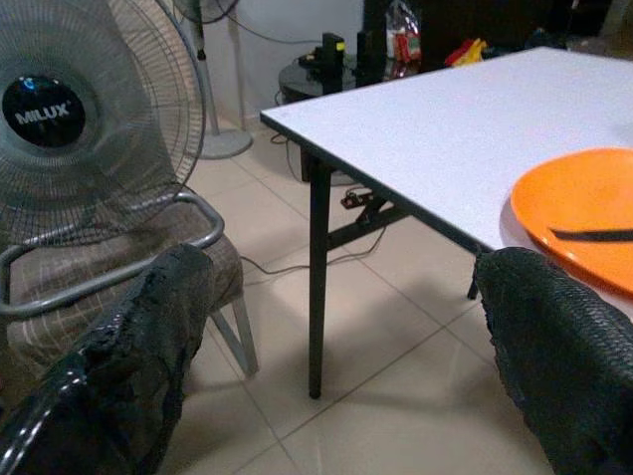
What depth would a depth sensor at the camera report for the spot at 187,61? Report lengths in metres. Answer: 0.613 m
What depth would a depth sensor at the camera report for the spot at 530,403? Report lengths in metres. Answer: 0.076 m
What depth would a depth sensor at the camera report for the spot at 19,254? Report lengths in metres. Answer: 0.769 m
What depth would a depth sensor at the camera report for the spot at 158,165? Report lengths in metres. Answer: 0.681 m
